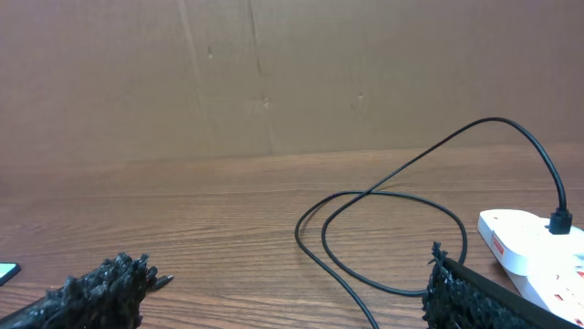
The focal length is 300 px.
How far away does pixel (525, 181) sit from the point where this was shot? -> Roughly 0.443 m
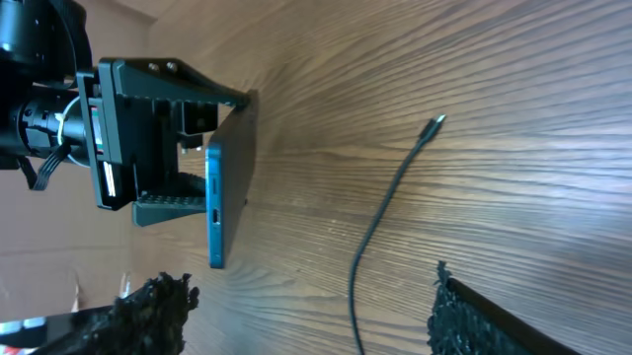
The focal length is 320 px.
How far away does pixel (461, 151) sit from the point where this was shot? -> Roughly 0.268 m
